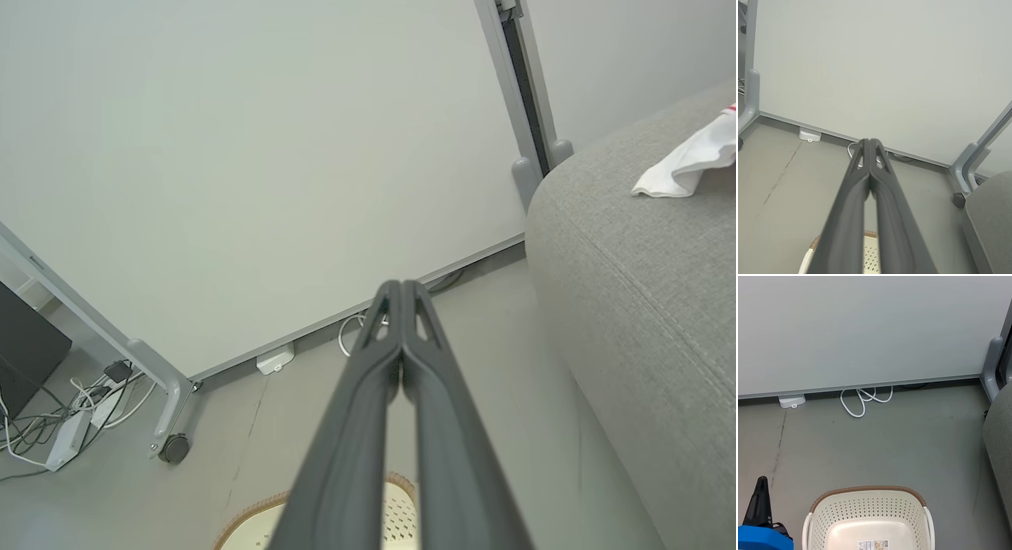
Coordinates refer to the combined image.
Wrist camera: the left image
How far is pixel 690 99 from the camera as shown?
1.186ft

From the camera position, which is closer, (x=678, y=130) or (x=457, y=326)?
(x=678, y=130)

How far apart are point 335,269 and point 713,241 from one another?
2.237 feet

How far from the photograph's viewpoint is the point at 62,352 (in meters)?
2.029

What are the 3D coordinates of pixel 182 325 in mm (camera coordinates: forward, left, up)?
(913, 431, -119)

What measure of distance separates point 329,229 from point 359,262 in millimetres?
97

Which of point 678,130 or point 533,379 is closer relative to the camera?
point 678,130

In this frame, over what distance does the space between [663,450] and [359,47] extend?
64.7 cm

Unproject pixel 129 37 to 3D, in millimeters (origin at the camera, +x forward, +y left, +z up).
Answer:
(594, 370, 369)

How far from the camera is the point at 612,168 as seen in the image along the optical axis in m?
0.335

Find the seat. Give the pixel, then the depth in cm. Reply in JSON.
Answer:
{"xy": [722, 305], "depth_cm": 19.0}

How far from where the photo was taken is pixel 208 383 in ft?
3.619

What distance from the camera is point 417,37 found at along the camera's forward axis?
59.1 cm

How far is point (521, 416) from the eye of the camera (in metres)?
0.564

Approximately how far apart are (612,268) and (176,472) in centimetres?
97.5

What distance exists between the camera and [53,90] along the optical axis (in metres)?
0.636

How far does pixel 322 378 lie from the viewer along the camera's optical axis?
0.871m

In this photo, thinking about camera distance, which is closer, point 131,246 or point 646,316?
point 646,316
